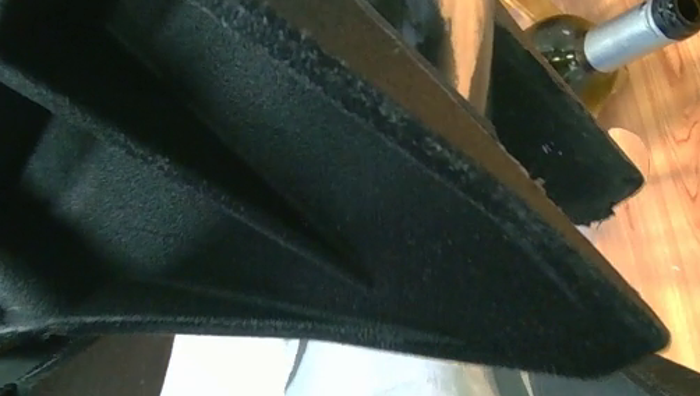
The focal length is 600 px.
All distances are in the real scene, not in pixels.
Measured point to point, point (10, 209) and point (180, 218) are 0.027m apart.
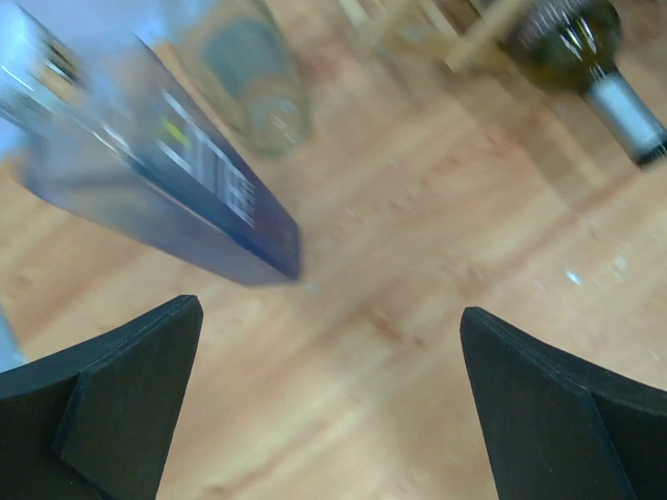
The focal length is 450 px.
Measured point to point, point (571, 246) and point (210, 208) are 0.321m apart.
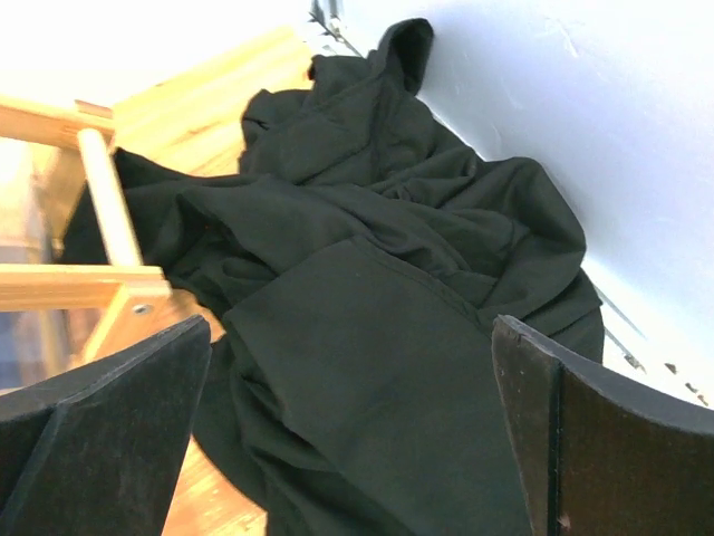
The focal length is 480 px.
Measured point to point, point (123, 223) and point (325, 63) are 0.258m apart.
